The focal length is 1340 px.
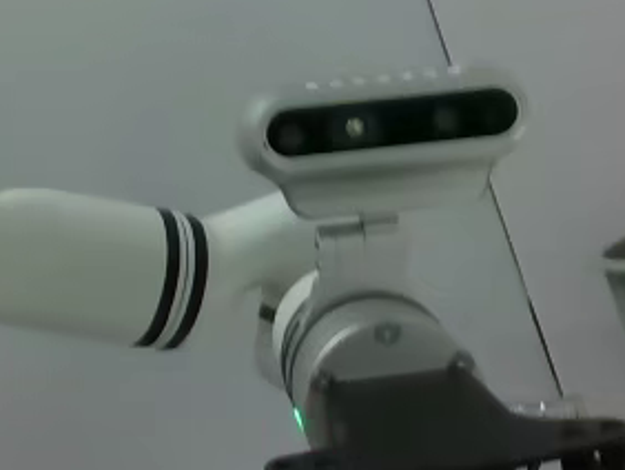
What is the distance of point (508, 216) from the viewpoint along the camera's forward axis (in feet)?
2.374

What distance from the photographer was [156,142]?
0.716 metres

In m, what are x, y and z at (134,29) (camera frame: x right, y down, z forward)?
(-0.095, -0.109, 0.705)

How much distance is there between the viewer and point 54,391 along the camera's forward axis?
0.737m

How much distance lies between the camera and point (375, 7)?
70.1cm

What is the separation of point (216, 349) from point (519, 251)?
172 mm

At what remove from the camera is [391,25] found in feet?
2.307

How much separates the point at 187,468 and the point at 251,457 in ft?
0.119

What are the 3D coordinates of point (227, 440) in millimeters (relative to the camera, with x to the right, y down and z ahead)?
(-47, 113, 742)

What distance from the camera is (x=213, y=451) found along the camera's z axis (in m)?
0.744

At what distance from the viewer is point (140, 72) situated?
70.9cm

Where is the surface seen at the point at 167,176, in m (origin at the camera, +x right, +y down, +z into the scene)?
(-0.078, -0.032, 0.719)

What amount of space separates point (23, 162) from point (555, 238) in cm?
28.9

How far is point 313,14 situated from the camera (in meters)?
0.702

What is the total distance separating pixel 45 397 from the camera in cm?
73.8

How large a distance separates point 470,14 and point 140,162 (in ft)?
0.630

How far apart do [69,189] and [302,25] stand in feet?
0.506
